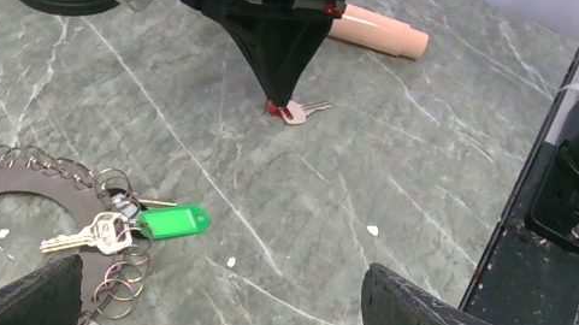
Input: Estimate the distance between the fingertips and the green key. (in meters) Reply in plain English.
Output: Around 0.194 meters, I'd say.
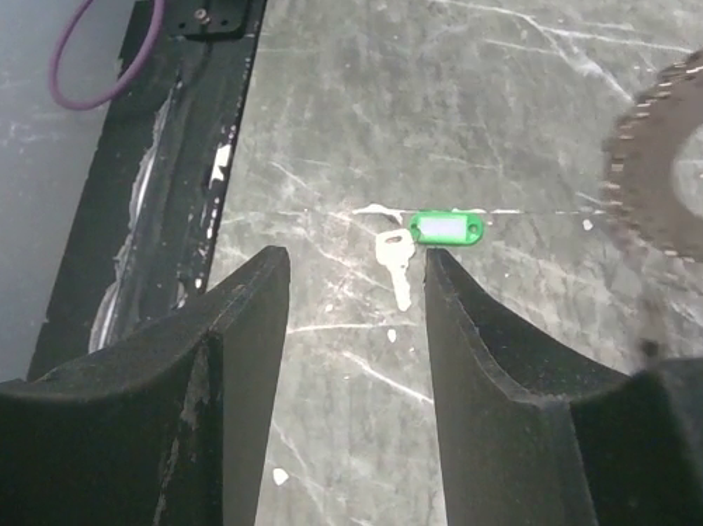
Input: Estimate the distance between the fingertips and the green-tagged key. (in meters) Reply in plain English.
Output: Around 0.259 meters, I'd say.
